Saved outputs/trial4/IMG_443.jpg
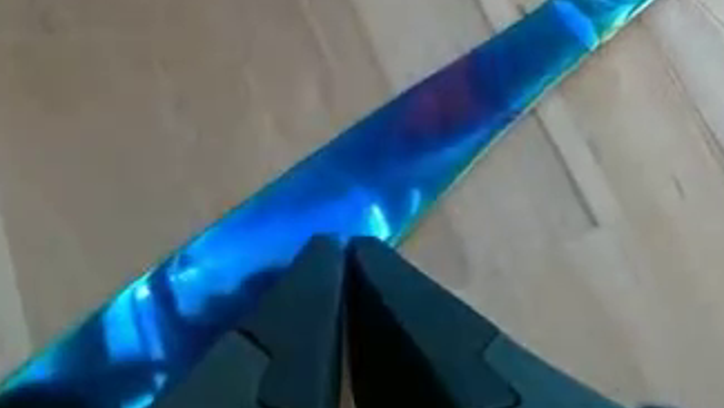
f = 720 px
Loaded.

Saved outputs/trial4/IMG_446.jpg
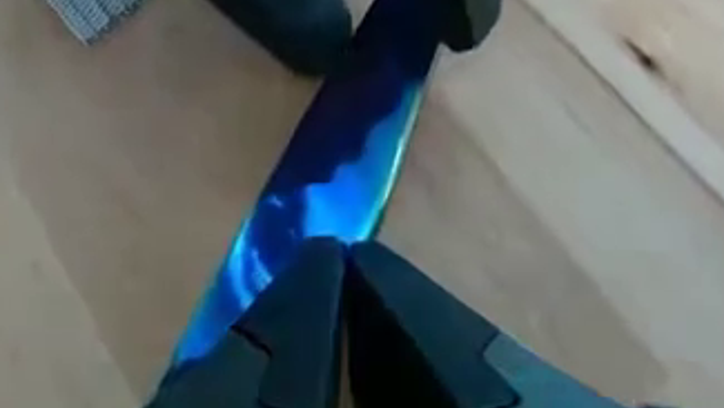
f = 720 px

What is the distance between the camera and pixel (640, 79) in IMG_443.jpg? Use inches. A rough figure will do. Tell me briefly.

Pixel (640, 79) in IMG_443.jpg sits about 5 in away.

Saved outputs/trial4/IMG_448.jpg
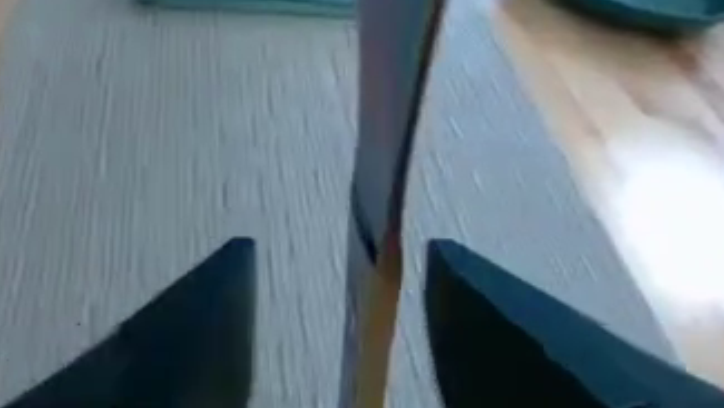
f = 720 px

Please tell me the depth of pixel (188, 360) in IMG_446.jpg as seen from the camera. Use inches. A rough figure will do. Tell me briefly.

Roughly 4 in from the viewpoint.

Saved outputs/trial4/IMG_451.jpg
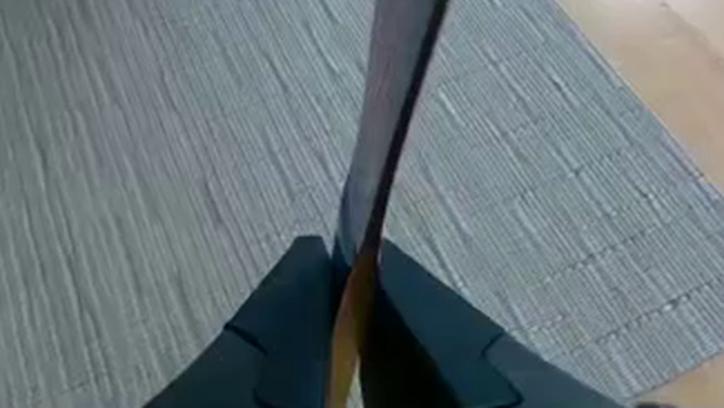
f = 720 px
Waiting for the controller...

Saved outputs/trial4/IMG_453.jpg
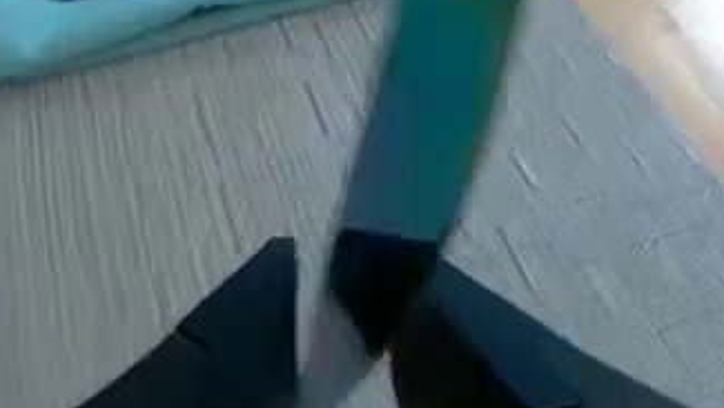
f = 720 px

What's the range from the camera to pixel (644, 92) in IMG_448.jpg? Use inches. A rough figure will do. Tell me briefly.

22 in or so.

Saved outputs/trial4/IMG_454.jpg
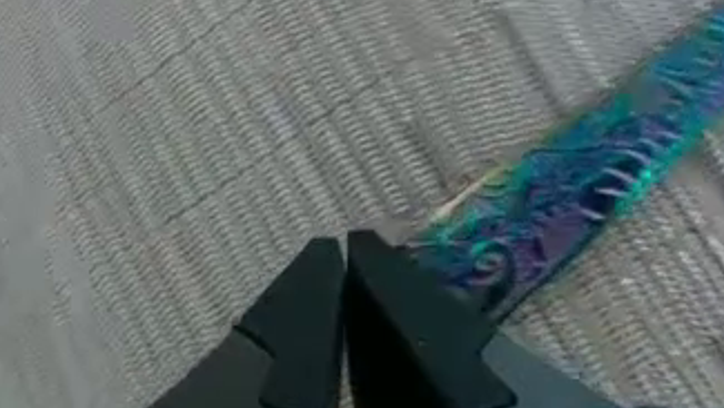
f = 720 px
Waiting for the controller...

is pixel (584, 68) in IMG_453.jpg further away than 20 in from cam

No.

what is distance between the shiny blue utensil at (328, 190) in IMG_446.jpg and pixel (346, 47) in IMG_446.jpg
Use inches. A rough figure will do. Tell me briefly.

1 in

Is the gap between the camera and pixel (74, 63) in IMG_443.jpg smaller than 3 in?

No.

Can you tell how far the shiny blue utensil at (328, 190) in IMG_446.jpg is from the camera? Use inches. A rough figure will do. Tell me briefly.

Estimated at 4 in.

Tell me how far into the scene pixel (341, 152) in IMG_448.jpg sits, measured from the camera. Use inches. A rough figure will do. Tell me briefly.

Roughly 18 in.

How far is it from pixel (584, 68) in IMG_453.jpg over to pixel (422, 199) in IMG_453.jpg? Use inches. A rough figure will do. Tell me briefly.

11 in or so.

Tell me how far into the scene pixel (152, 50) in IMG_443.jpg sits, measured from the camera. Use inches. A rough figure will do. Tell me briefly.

That's 5 in.

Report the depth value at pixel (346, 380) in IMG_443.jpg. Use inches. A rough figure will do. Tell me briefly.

4 in or so.

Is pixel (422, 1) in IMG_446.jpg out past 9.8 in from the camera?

No.

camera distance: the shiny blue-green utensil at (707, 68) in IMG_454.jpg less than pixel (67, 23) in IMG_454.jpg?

Yes.

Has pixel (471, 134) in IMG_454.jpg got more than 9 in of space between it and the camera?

No.

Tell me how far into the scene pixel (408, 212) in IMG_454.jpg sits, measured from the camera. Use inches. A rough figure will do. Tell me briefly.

That's 4 in.

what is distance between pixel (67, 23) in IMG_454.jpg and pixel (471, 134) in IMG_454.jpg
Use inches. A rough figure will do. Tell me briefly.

They're about 3 in apart.

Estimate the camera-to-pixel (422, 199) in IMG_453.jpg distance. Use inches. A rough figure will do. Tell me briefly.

Close to 3 in.

